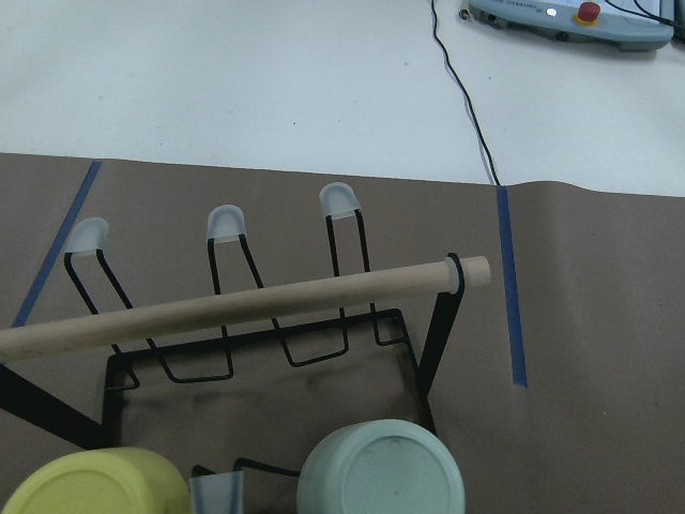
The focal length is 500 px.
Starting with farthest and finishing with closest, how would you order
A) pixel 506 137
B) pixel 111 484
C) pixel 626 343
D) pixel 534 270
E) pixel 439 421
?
pixel 506 137, pixel 534 270, pixel 626 343, pixel 439 421, pixel 111 484

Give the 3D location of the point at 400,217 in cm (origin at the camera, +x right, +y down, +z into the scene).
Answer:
(5.4, -3.9, 46.2)

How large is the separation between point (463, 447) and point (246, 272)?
223 mm

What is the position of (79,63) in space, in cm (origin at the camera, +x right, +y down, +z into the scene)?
(-40.5, -30.2, 76.4)

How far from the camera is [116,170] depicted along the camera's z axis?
1.637 feet

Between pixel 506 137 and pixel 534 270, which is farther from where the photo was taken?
pixel 506 137

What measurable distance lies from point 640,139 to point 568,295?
0.366m

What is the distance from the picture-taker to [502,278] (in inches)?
16.76

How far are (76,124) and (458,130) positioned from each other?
52.6 centimetres

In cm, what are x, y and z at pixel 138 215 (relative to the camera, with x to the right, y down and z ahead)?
(-19.2, -4.1, 46.7)

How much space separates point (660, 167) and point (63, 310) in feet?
2.260

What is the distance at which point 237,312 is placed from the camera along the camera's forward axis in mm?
217

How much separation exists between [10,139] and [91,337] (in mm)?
610

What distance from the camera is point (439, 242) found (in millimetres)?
446

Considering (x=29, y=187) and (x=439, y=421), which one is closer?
(x=439, y=421)

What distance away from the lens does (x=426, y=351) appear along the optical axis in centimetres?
31.2

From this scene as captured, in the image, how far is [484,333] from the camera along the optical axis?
0.399 m

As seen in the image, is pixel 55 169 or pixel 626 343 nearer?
pixel 626 343

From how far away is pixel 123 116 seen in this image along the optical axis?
698 millimetres

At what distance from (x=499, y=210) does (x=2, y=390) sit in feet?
1.308

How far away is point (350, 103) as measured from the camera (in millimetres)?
704

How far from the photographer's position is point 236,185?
0.485 meters

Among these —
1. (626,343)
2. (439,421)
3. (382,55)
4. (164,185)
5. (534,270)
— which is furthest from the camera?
(382,55)
